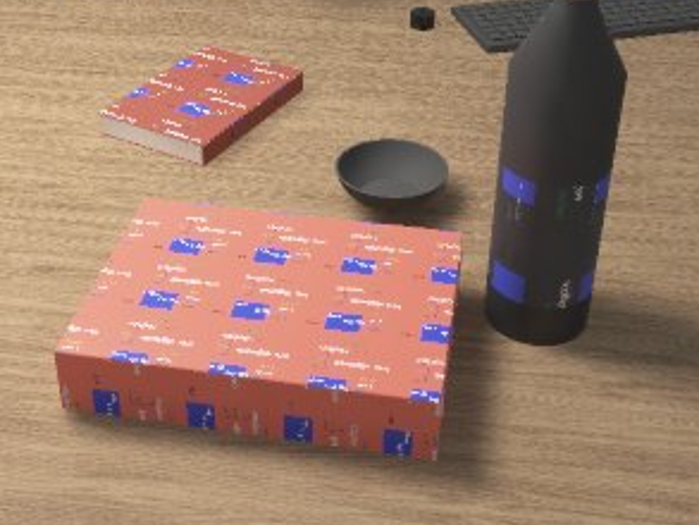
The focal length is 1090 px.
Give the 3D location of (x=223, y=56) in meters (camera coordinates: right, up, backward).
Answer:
(-0.152, 0.248, -1.297)

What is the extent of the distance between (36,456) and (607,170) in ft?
1.56

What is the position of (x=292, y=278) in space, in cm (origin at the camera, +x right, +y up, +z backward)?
(-4.6, -1.2, -89.0)

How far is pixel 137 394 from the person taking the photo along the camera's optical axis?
2.706 ft

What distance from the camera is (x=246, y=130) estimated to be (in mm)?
1194

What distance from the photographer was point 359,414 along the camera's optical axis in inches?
31.42

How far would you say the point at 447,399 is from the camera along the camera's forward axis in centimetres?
86.4

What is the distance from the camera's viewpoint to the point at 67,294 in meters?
0.96

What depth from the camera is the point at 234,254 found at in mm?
915

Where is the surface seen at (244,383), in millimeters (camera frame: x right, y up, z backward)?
(-76, -86, -799)

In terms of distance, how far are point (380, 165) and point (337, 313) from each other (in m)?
0.30

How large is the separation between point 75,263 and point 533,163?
0.43 metres

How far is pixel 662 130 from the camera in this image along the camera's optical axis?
1.22m

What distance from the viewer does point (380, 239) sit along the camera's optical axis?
93.6 centimetres

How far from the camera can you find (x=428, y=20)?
4.651 feet
